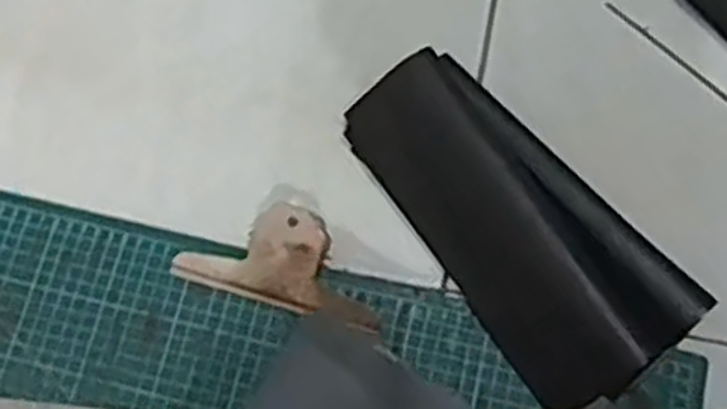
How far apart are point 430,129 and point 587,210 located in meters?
0.114

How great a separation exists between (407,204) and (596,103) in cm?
15.4

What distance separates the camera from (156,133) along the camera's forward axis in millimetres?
655

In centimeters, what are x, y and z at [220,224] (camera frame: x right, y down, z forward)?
(-9.7, 1.3, 62.9)

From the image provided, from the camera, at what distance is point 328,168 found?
25.31 inches

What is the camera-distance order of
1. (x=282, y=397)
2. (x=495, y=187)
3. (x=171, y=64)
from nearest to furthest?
(x=282, y=397) → (x=495, y=187) → (x=171, y=64)

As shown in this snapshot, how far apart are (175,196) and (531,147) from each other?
0.242 m

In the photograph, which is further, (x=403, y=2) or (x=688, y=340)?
(x=403, y=2)

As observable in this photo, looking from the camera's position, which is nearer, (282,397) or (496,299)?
(282,397)

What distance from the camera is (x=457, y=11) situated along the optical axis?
2.246 ft

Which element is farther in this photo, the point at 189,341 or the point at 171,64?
the point at 171,64

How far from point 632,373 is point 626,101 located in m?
0.200

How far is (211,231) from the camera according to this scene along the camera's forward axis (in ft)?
2.056

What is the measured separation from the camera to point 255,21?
26.65 inches

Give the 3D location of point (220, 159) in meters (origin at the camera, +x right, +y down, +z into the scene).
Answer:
(-0.099, -0.031, 0.645)

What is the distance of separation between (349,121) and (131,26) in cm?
17.8

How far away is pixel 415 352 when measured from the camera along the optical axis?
60.5 cm

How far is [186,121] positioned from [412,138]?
16.2 centimetres

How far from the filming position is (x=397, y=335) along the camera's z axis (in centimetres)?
60.7

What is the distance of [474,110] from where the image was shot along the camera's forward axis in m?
0.621

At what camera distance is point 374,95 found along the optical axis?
632 millimetres

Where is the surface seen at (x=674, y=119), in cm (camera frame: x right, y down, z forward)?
(21.6, -5.8, 66.1)

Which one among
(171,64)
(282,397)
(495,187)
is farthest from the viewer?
(171,64)
